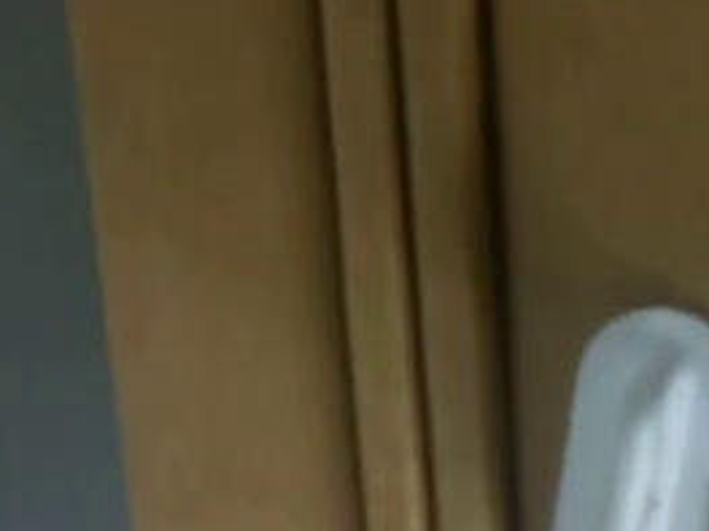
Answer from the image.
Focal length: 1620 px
depth of the surface at (119, 60) = 16.5 cm.
Euclidean the surface at (119, 60)–the surface at (335, 435) = 4.4 cm.
the surface at (322, 421) camera distance = 17.0 cm.
camera range to the surface at (357, 446) = 16.9 cm.
real distance the surface at (262, 378) to the surface at (103, 176) = 2.7 cm.
camera depth of the surface at (103, 176) = 16.9 cm.
